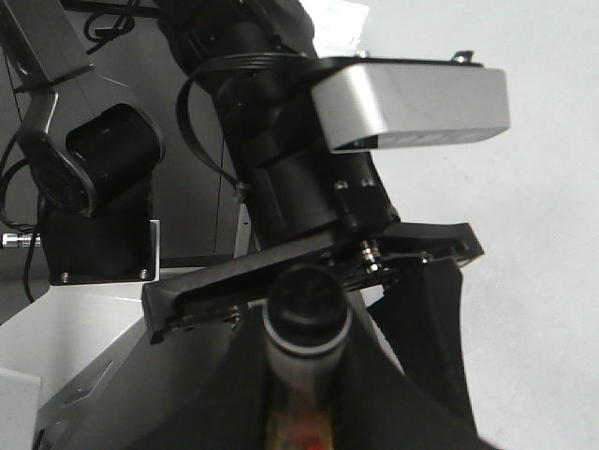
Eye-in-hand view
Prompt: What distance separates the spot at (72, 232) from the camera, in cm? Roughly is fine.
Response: Roughly 40 cm.

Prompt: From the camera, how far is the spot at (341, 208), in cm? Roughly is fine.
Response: Somewhere near 17 cm.

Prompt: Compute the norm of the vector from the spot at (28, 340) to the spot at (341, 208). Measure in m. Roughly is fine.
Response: Approximately 0.37 m.

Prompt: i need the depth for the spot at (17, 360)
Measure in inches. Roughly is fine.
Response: I'd say 16 in.

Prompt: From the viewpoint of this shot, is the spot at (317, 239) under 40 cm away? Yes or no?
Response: Yes.

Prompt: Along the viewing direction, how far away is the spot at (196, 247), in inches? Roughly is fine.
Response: 47 in or so.

